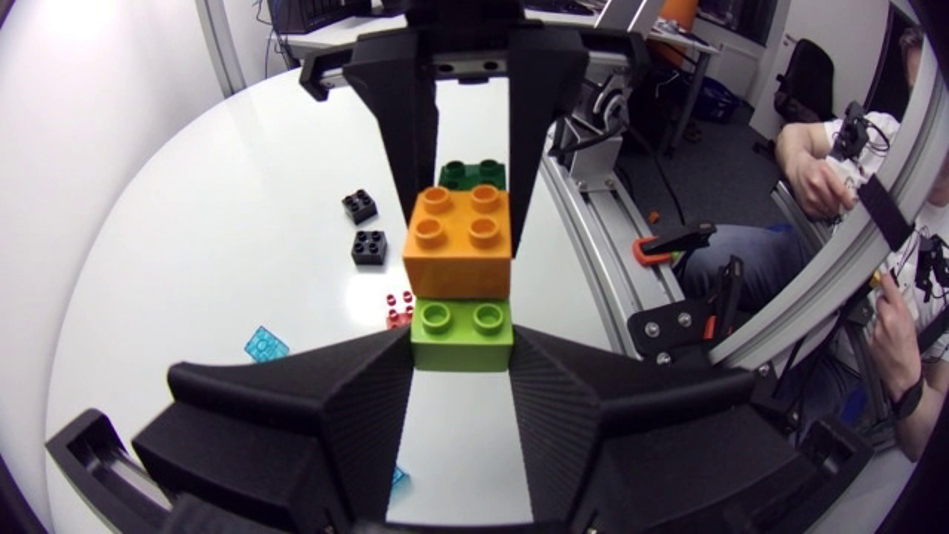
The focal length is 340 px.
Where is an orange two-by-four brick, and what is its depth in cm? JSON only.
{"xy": [455, 252], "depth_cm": 9.7}
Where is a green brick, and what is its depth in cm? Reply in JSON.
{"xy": [463, 333], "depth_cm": 10.3}
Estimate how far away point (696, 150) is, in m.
1.657
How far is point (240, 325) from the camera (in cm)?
29.7
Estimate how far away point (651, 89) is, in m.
1.319
